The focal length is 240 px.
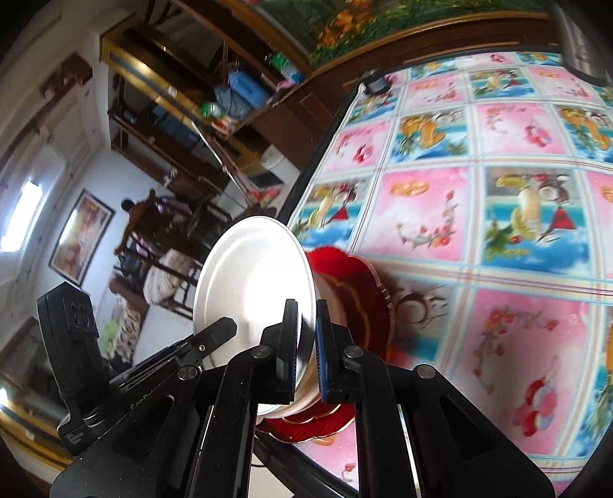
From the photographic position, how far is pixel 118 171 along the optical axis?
11.164 ft

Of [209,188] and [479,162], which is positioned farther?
[209,188]

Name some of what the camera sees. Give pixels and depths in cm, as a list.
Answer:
- white foam bowl [249,276]: 18.8 cm
- red scalloped plate [345,276]: 22.2 cm

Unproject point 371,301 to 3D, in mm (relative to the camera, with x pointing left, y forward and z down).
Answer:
(-57, 191, 43)

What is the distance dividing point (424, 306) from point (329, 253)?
109mm

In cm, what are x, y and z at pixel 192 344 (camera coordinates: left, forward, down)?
(7.8, 14.3, 6.6)

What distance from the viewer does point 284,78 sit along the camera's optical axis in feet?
4.04

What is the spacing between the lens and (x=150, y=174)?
3.82m

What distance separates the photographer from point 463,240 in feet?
0.63

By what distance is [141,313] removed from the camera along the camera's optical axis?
10.920 ft

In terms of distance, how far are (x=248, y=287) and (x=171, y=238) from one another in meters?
1.15

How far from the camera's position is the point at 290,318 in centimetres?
10.1

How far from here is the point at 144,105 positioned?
267.8 centimetres

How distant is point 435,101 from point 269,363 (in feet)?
1.49

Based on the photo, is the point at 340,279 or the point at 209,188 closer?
the point at 340,279

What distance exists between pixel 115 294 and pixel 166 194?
2231 mm

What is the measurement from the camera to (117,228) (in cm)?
345.1
